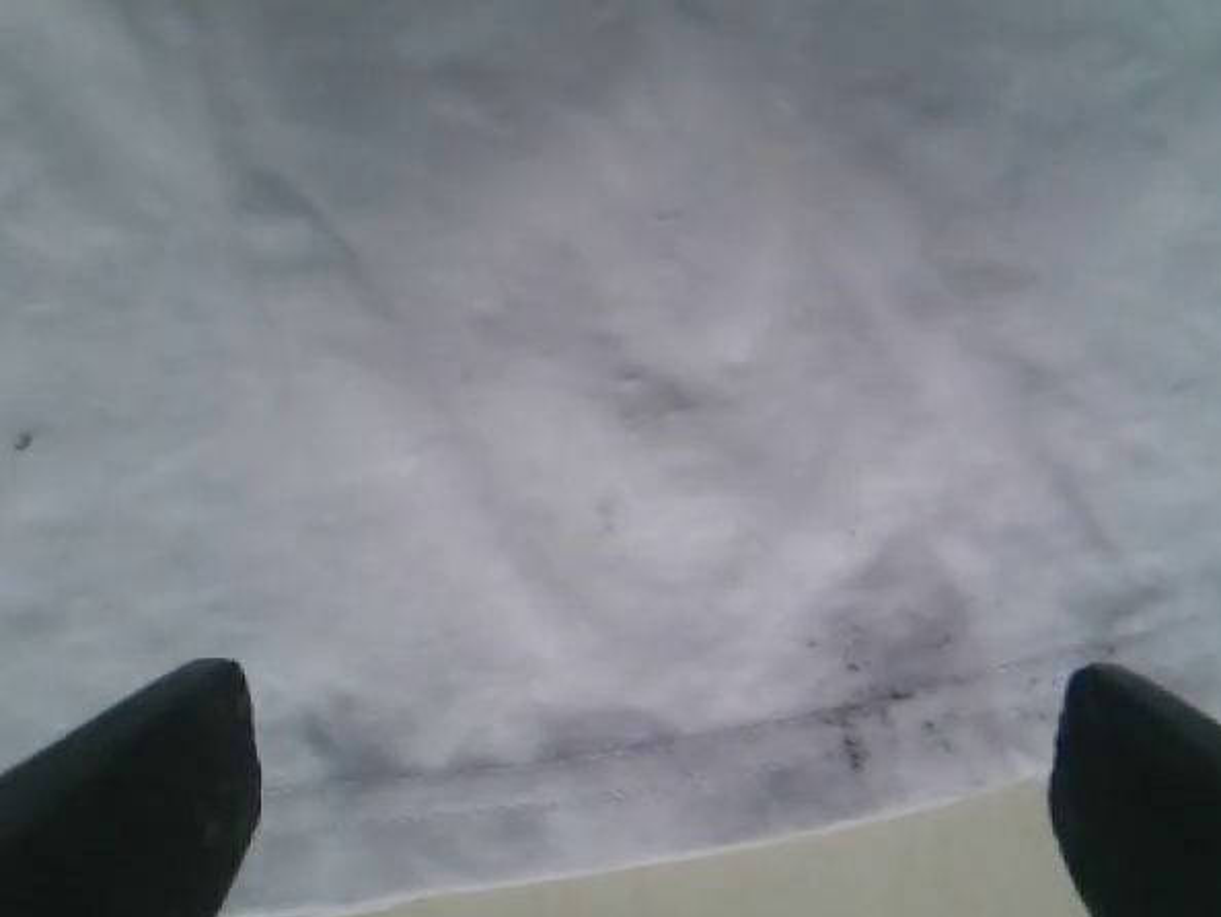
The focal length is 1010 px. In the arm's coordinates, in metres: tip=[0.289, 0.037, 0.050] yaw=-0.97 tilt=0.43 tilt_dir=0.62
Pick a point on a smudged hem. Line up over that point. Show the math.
Smudged hem: at (615, 790)
Going straight down, the gripper lands at: (648, 652)
Offset right in the image ≈ -0.007 m
Offset up in the image ≈ -0.026 m
Image right, in the arm's axes = (cos(yaw), sin(yaw)) = (cos(-0.97), sin(-0.97)) = (0.565, -0.825)
Image up, in the arm's axes = (-sin(yaw), cos(yaw)) = (0.825, 0.565)
Move = offset right * image right + offset up * image up = -0.007 * (0.565, -0.825) + (-0.026) * (0.825, 0.565) = (-0.025, -0.009) m
Target = tip + move = (0.289, 0.037) + (-0.025, -0.009) = (0.264, 0.028) m
Distance to move = sqrt((-0.025)^2 + (-0.009)^2) = 0.027 m
Lined up already (within 0.02 m)? 0.027 >= 0.02, so no
